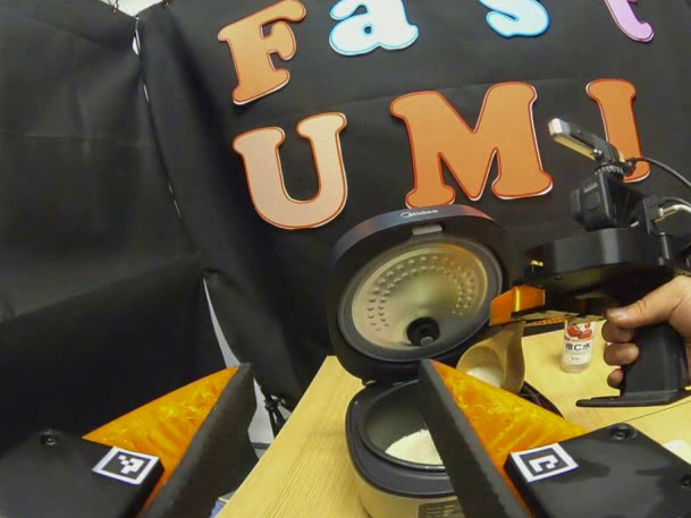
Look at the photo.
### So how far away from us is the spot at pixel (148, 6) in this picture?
About 87.9 cm.

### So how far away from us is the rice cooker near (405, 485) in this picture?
About 27.5 cm.

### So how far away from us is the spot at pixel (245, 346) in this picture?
About 114.6 cm.

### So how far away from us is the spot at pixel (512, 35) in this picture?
About 66.2 cm.

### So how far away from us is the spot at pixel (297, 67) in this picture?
About 83.7 cm.

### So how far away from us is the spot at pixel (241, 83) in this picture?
About 88.9 cm.

